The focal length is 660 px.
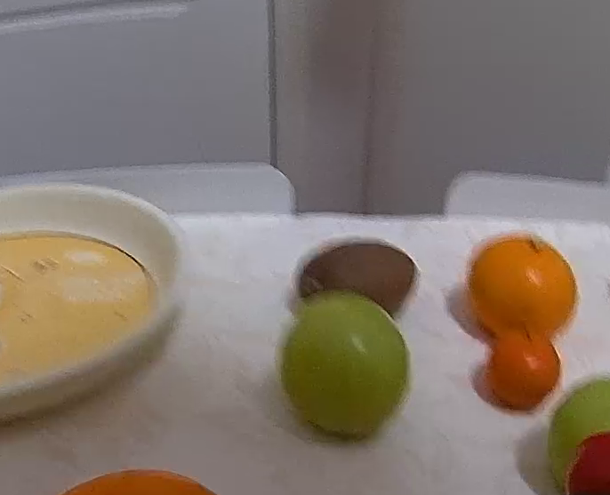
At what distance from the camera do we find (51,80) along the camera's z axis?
3.940ft

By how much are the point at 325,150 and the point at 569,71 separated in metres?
0.81

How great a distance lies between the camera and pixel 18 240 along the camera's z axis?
384 millimetres

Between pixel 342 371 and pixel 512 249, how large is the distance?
0.13m

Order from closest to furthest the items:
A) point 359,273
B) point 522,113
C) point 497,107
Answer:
point 359,273 → point 522,113 → point 497,107

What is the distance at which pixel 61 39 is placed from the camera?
1.17m

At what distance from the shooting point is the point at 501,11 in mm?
710

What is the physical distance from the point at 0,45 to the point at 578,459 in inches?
49.31

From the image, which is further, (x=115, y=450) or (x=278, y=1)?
(x=278, y=1)

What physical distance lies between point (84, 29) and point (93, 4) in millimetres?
53

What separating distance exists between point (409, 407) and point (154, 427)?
0.11m

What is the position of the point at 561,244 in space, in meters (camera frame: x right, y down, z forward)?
(0.181, -0.010, 0.443)

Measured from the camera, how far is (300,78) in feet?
4.20

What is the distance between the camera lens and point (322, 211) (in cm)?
143.5

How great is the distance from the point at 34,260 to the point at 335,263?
175 mm

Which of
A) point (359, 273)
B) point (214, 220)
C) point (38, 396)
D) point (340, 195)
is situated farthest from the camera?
point (340, 195)

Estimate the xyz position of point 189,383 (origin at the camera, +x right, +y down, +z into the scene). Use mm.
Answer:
(-52, 61, 292)

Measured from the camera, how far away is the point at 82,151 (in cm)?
128.5

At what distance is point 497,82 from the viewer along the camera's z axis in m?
0.75

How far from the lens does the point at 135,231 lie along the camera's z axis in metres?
0.37

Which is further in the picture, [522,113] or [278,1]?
[278,1]

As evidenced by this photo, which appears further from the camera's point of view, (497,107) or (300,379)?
(497,107)

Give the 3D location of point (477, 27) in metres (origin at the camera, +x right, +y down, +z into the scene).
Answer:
(0.223, -0.279, 0.779)
